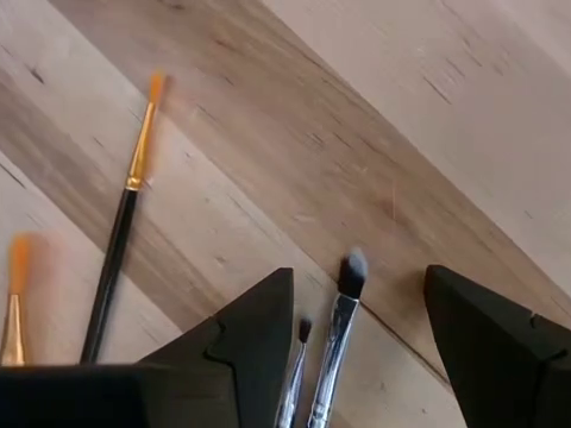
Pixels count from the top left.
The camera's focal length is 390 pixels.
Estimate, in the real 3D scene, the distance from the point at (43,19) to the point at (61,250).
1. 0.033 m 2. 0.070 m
2. 0.070 m
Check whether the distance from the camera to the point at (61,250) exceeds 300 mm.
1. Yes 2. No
2. No
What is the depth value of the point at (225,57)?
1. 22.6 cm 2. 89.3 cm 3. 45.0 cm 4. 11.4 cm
4. 11.4 cm
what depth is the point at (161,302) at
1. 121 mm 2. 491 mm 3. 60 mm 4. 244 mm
1. 121 mm
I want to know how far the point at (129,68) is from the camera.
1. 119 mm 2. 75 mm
1. 119 mm
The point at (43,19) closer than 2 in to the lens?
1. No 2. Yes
1. No
